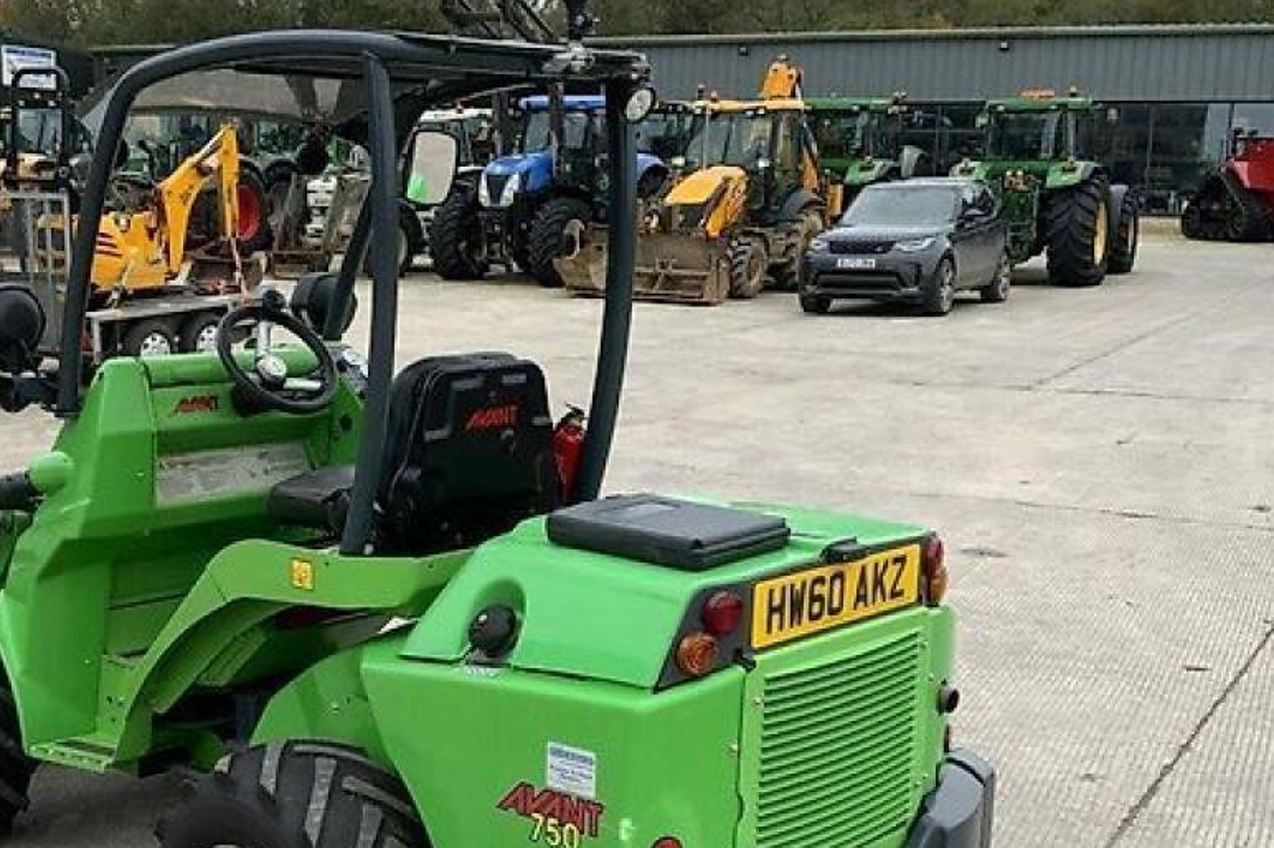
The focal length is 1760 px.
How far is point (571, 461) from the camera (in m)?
4.047
